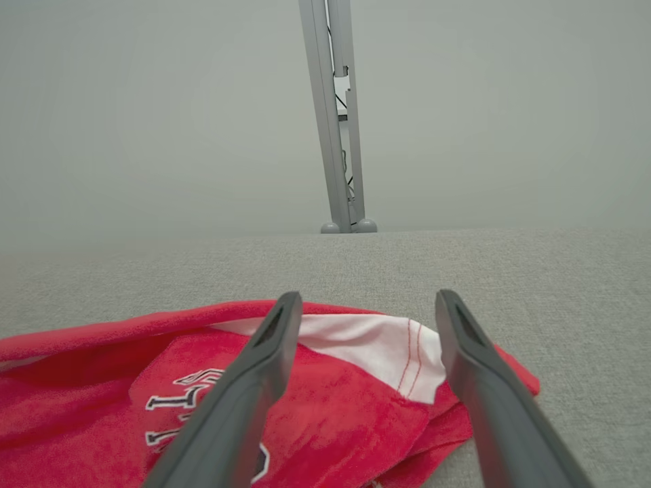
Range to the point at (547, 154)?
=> The camera is 21.2 inches from the point at (547, 154).
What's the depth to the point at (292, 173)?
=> Approximately 24.8 inches.
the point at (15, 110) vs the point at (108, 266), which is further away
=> The point at (15, 110) sits farther back.
